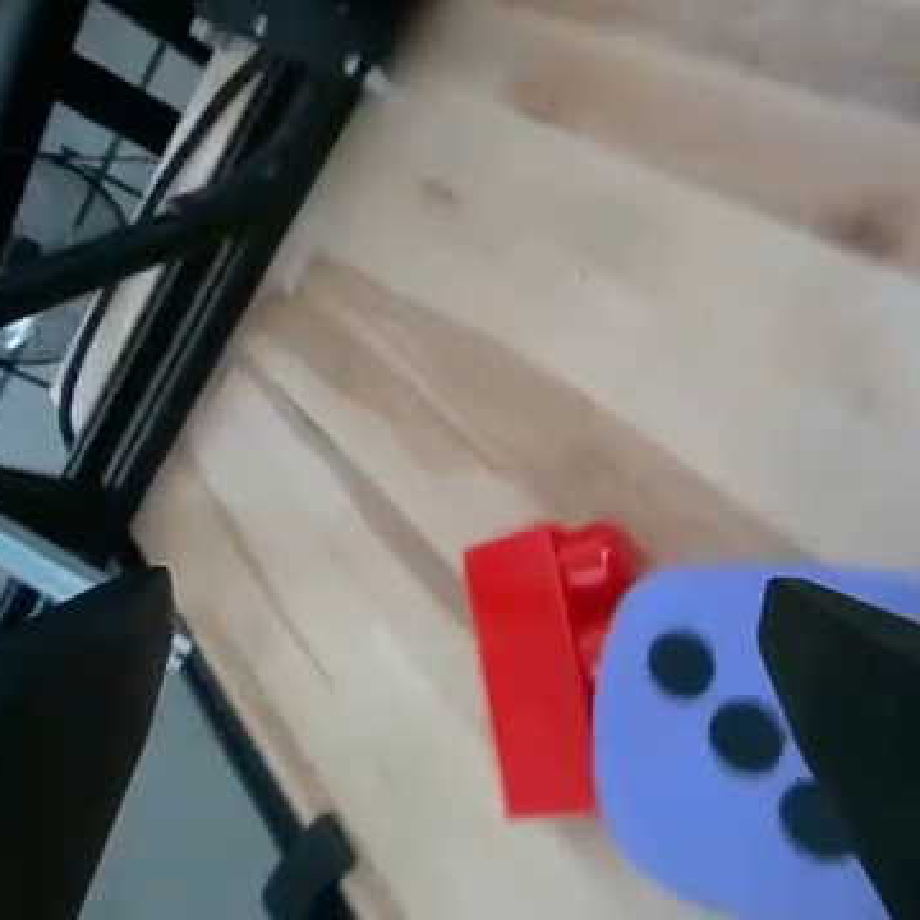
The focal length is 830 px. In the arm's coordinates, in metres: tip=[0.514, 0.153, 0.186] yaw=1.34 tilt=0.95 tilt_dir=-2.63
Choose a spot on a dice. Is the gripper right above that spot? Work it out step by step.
Dice: pixel (737, 742)
Going straight down, the gripper lands at: (882, 660)
Error right in the picture ≈ -0.012 m
Error up in the picture ≈ -0.021 m
Picture right, in the arm's axes = (cos(yaw), sin(yaw)) = (cos(1.34), sin(1.34)) = (0.229, 0.973)
Picture up, in the arm's axes = (-sin(yaw), cos(yaw)) = (-0.973, 0.229)
Move = error right × picture right + error up × picture up = -0.012 × (0.229, 0.973) + (-0.021) × (-0.973, 0.229) = (0.018, -0.016) m
Goal = tip + move = (0.514, 0.153) + (0.018, -0.016) = (0.532, 0.137) m
Length of the move = √(0.018² + (-0.016)²) = 0.024 m
Lined up (within 0.02 m)? 0.024 ≥ 0.02, so no
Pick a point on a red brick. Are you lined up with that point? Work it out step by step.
Red brick: pixel (545, 660)
Going straight down, the gripper lands at: (882, 660)
Error right in the picture ≈ -0.093 m
Error up in the picture ≈ 0.002 m
Picture right, in the arm's axes = (cos(yaw), sin(yaw)) = (cos(1.34), sin(1.34)) = (0.229, 0.973)
Picture up, in the arm's axes = (-sin(yaw), cos(yaw)) = (-0.973, 0.229)
Move = error right × picture right + error up × picture up = -0.093 × (0.229, 0.973) + 0.002 × (-0.973, 0.229) = (-0.023, -0.090) m
Goal = tip + move = (0.514, 0.153) + (-0.023, -0.090) = (0.491, 0.063) m
Length of the move = √((-0.023)² + (-0.090)²) = 0.093 m
Lined up (within 0.02 m)? 0.093 ≥ 0.02, so no
